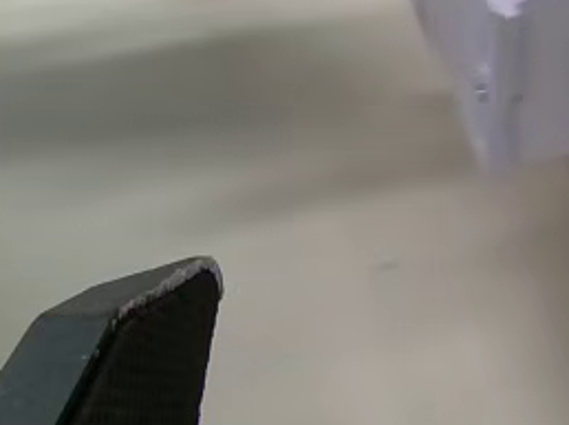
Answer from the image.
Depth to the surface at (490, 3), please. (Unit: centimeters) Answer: 17.1 cm.
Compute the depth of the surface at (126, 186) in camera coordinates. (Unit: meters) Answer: 0.307 m.
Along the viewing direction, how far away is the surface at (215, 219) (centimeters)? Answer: 29.0 cm.
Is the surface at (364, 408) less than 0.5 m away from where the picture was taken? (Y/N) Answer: Y.
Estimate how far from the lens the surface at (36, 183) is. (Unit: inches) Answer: 12.4 in.
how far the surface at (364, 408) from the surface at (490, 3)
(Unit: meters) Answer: 0.117 m.
